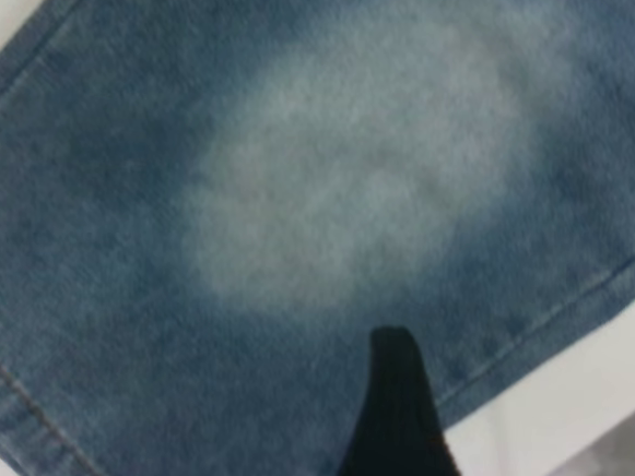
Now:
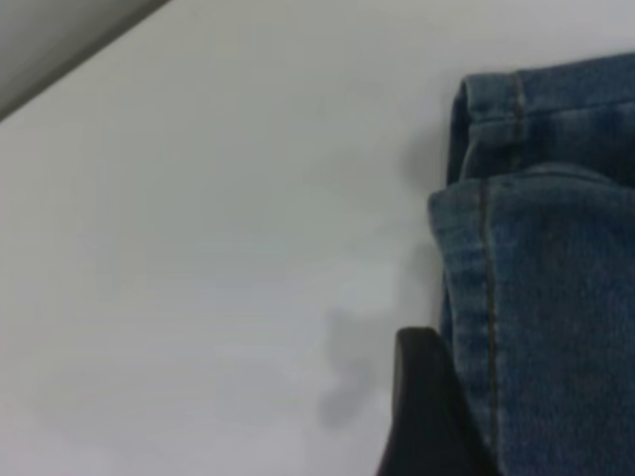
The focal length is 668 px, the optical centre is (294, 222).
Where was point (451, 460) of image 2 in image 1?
on the gripper
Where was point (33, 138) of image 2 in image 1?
out of view
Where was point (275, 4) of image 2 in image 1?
out of view
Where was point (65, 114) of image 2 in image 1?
out of view
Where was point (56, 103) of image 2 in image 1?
out of view
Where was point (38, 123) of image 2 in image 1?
out of view
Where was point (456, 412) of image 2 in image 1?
on the gripper
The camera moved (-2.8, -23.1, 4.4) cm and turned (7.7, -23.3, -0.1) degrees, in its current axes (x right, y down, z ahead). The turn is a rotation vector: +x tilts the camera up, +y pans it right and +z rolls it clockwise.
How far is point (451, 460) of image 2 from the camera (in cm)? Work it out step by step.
Same point in image 1: it moves with the camera, so can't triangulate
Depth ≈ 8.4 cm
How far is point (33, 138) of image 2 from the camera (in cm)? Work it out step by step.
Same point in image 1: out of view, so can't triangulate
Depth ≈ 31.3 cm
